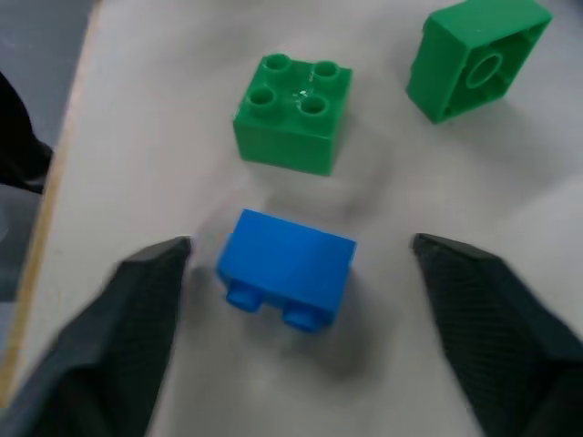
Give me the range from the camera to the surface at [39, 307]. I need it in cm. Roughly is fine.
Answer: About 10 cm
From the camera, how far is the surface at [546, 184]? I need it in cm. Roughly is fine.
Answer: About 12 cm
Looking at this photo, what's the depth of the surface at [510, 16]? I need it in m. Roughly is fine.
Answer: About 0.12 m
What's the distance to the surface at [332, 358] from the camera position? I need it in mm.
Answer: About 100 mm
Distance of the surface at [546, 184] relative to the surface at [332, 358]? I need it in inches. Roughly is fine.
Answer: About 4 in
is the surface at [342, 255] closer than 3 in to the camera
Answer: No
